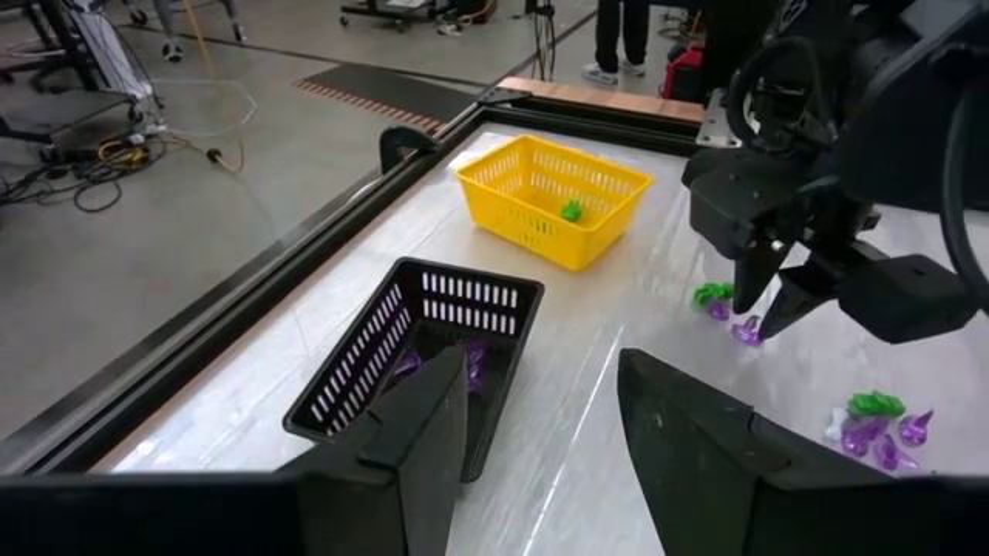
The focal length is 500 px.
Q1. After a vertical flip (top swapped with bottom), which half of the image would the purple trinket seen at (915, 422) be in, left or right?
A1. right

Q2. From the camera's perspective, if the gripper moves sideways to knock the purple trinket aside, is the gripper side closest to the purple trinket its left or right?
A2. right

